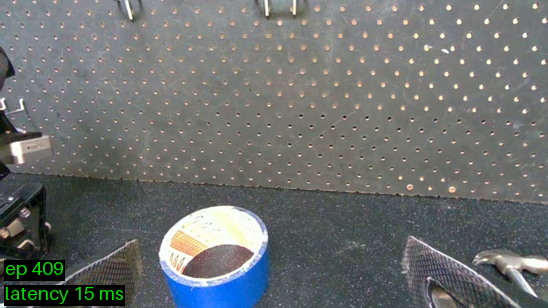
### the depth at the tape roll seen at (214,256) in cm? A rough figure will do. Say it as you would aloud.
Twenty-eight centimetres

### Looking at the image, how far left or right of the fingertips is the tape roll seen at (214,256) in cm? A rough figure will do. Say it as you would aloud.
Left: six centimetres

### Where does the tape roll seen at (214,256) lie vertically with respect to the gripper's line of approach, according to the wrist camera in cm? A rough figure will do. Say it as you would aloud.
Down: fifteen centimetres

